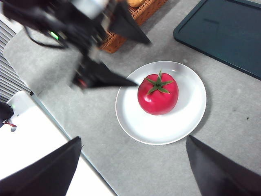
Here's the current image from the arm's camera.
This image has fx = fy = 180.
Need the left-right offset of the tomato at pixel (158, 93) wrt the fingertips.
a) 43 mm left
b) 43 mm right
b) 43 mm right
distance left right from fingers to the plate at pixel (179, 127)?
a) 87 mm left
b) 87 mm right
b) 87 mm right
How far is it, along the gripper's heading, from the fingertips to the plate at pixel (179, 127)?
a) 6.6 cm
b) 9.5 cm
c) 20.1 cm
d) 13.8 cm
c) 20.1 cm
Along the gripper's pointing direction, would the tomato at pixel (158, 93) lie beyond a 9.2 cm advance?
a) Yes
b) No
a) Yes
